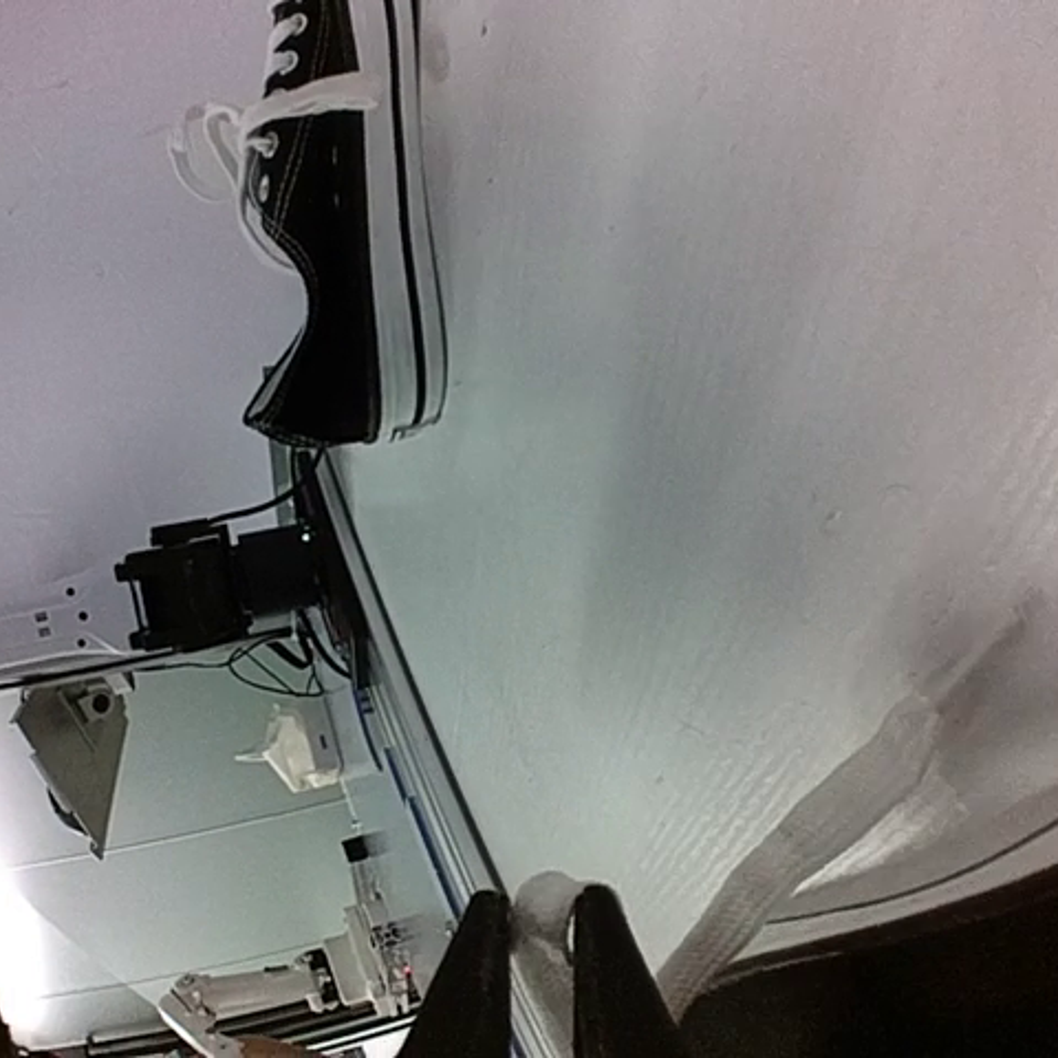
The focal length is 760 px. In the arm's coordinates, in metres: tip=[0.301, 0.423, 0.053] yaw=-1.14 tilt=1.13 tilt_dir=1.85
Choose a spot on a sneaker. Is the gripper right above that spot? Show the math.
Sneaker: at (318, 164)
Where the gripper would land: (846, 790)
Gap right in the picture ≈ -0.213 m
Gap up in the picture ≈ 0.124 m
Picture right, in the arm's axes = (cos(yaw), sin(yaw)) = (cos(-1.14), sin(-1.14)) = (0.418, -0.909)
Picture up, in the arm's axes = (-sin(yaw), cos(yaw)) = (0.909, 0.418)
Move = gap right · picture right + gap up · picture up = -0.213 · (0.418, -0.909) + 0.124 · (0.909, 0.418) = (0.024, 0.245) m
Target = tip + move = (0.301, 0.423) + (0.024, 0.245) = (0.325, 0.668) m
Length of the move = √(0.024² + 0.245²) = 0.246 m
Lined up (within 0.02 m)? 0.246 ≥ 0.02, so no
